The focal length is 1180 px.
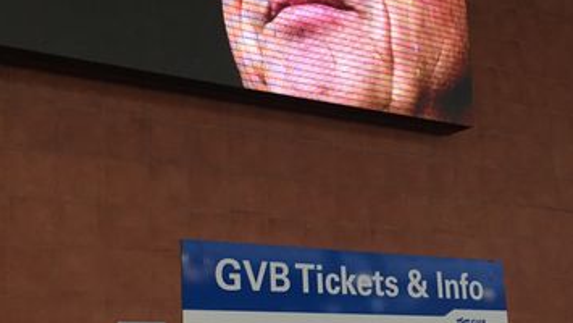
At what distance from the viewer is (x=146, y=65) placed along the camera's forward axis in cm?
626

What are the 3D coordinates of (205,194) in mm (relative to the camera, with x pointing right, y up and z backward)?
(-445, -181, -6593)

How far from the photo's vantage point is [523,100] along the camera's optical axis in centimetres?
836

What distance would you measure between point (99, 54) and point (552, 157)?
373 cm

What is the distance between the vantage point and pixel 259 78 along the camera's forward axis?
6.71 m

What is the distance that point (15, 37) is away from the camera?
5.82m

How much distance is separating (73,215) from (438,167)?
2653mm

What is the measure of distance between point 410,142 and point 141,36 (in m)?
2.13

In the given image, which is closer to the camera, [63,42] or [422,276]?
[63,42]

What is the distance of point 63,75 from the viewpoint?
6163 mm

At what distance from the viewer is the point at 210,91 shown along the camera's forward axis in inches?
261

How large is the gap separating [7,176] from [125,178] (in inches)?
26.0

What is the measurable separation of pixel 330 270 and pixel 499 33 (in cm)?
244

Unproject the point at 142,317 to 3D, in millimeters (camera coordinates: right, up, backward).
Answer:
(-735, -798, -6182)

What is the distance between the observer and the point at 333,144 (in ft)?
23.6

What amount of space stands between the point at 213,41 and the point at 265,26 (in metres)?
0.38

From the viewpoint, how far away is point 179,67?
21.0 feet

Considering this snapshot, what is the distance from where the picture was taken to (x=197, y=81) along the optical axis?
6.47m

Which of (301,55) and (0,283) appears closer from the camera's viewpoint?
(0,283)

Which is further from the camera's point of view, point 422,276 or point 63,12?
point 422,276

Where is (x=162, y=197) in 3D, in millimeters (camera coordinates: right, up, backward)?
(-665, -193, -6408)
